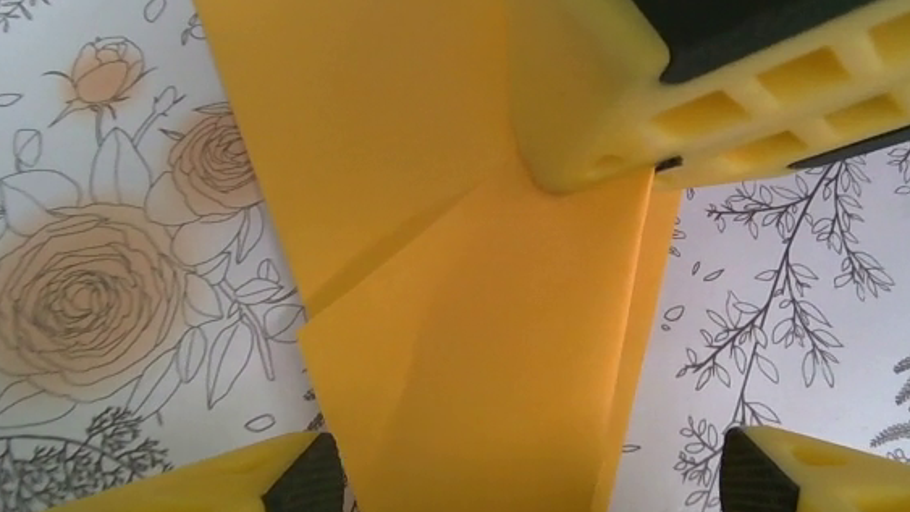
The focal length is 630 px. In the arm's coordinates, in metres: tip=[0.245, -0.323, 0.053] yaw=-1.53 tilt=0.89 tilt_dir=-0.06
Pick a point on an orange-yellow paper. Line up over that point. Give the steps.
Orange-yellow paper: at (424, 297)
Going straight down, the gripper lands at: (514, 468)
Gap right in the picture ≈ -0.018 m
Gap up in the picture ≈ 0.032 m
Picture right, in the arm's axes = (cos(yaw), sin(yaw)) = (cos(-1.53), sin(-1.53)) = (0.041, -0.999)
Picture up, in the arm's axes = (-sin(yaw), cos(yaw)) = (0.999, 0.041)
Move = gap right · picture right + gap up · picture up = -0.018 · (0.041, -0.999) + 0.032 · (0.999, 0.041) = (0.031, 0.019) m
New position = tip + move = (0.245, -0.323) + (0.031, 0.019) = (0.276, -0.304) m
Distance to move = √(0.031² + 0.019²) = 0.036 m
Lined up already (within 0.02 m)? 0.036 ≥ 0.02, so no
